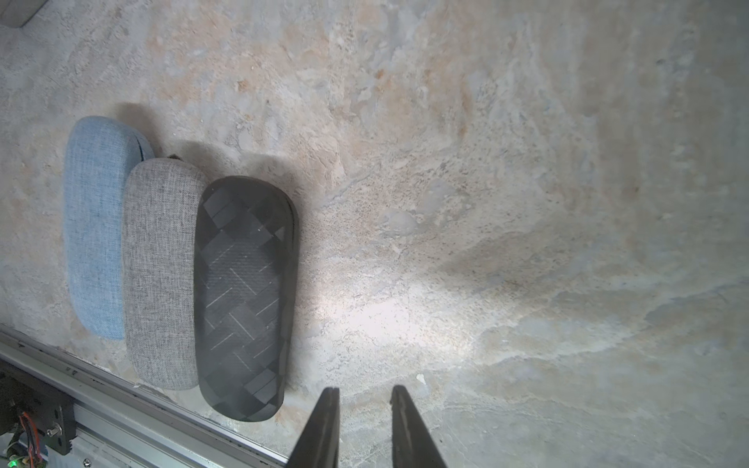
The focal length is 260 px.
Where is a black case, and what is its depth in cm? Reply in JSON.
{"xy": [244, 296], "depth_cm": 15.7}
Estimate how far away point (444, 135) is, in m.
0.14
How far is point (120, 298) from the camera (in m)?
0.20
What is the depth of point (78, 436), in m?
0.30
